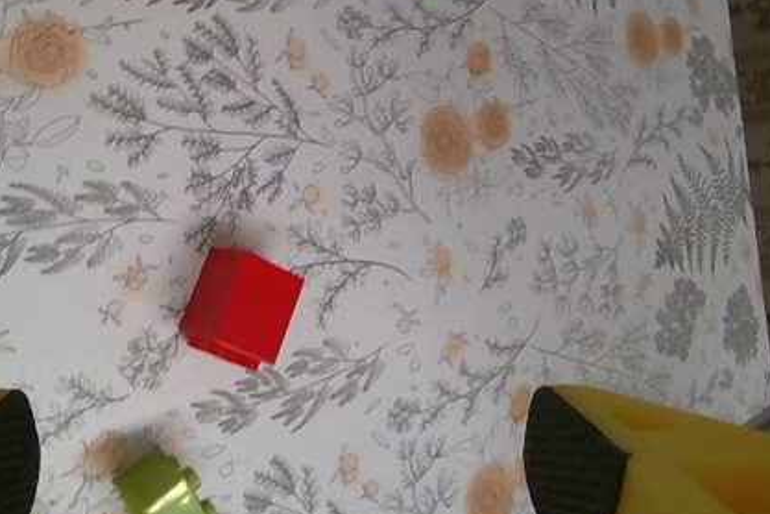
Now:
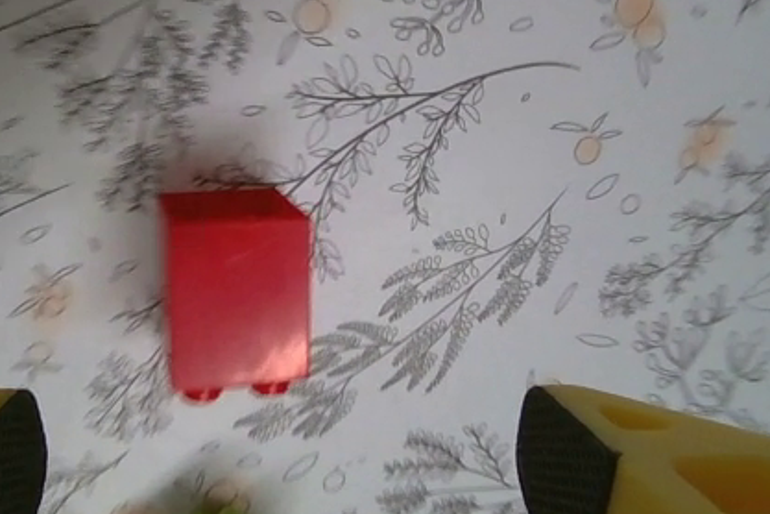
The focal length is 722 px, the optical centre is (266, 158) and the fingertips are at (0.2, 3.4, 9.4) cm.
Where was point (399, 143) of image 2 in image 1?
[325, 278]
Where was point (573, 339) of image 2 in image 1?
[370, 434]
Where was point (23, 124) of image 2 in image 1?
[167, 179]
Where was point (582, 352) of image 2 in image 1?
[372, 444]
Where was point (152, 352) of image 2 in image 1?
[170, 336]
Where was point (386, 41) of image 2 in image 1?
[337, 223]
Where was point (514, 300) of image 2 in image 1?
[349, 395]
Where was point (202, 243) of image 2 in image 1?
[256, 268]
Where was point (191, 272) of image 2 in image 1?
[246, 280]
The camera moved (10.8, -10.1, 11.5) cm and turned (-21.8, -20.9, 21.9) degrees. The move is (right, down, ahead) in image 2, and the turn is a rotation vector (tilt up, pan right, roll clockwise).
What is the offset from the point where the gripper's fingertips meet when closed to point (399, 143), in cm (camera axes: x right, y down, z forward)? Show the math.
In image 1: (325, 278)
Lens distortion: small
With the camera's turn undone = (325, 278) rotated by (21.8, 20.9, -21.9) degrees = (603, -90)
Parallax in y = -90 − 143 = -233 px
Pixels from centre = -90 − 158 = -248 px
Depth = (focal length × move down − pixels from centre × move ahead) ÷ parallax = (722 × (-10.1) − (-248) × 11.5) ÷ (-233) = (-7292.2 − (-2852)) ÷ (-233) = -4440.2 ÷ (-233) = 19.1 cm
Right of the camera = (x − centre x) × depth ÷ focal length = (399 − 266) × 19.1 ÷ 722 = 3.5 cm
Down from the camera = (y − centre y) × depth ÷ focal length = (143 − 158) × 19.1 ÷ 722 = -0.4 cm
From the fingertips = (right, down, depth) − fingertips = (3.5, -0.4, 19.1) − (0.2, 3.4, 9.4) = (3.3, -3.8, 9.7) cm
If I closed now, would that point be between the fingertips? no
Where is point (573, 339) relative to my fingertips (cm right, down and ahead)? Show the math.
In image 1: (370, 434)
Lens distortion: small
With the camera's turn undone = (370, 434) rotated by (21.8, 20.9, -21.9) degrees = (704, 52)
Parallax in y = 52 − 339 = -287 px
Pixels from centre = 52 − 158 = -106 px
Depth = (focal length × move down − pixels from centre × move ahead) ÷ parallax = (722 × (-10.1) − (-106) × 11.5) ÷ (-287) = (-7292.2 − (-1219)) ÷ (-287) = -6073.2 ÷ (-287) = 21.2 cm
Right of the camera = (x − centre x) × depth ÷ focal length = (573 − 266) × 21.2 ÷ 722 = 9.0 cm
Down from the camera = (y − centre y) × depth ÷ focal length = (339 − 158) × 21.2 ÷ 722 = 5.3 cm
From the fingertips = (right, down, depth) − fingertips = (9.0, 5.3, 21.2) − (0.2, 3.4, 9.4) = (8.8, 1.9, 11.8) cm
If I closed now, would that point be between the fingertips? no
